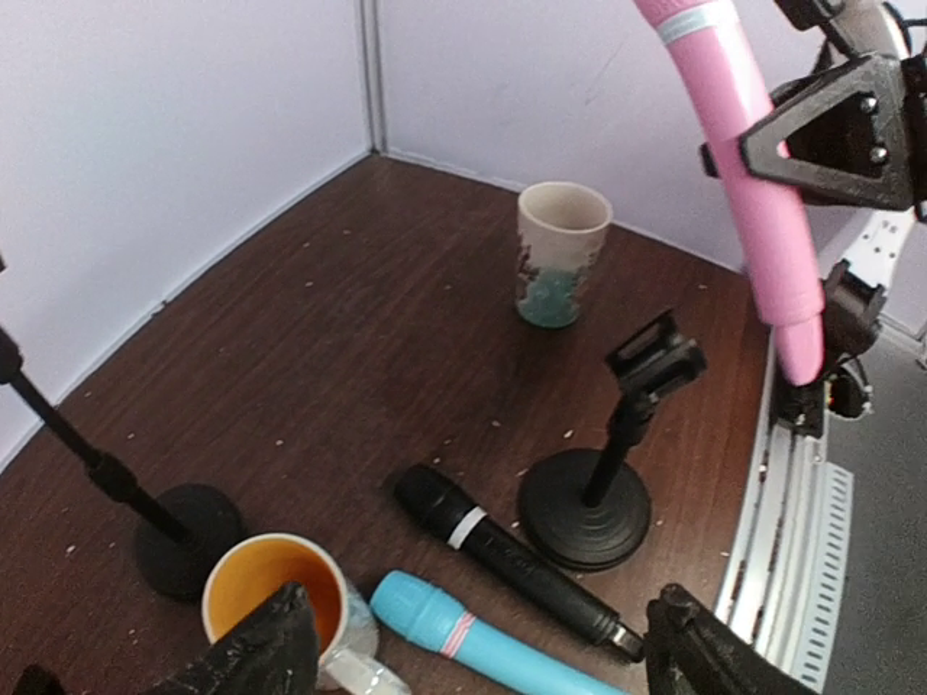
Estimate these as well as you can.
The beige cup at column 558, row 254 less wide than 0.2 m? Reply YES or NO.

YES.

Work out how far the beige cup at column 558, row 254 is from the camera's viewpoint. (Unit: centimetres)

~44.7 cm.

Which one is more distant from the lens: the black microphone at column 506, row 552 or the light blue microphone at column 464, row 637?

The black microphone.

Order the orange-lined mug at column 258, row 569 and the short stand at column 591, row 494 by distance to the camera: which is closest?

The orange-lined mug.

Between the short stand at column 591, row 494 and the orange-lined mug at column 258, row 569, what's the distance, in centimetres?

~24.9 cm.

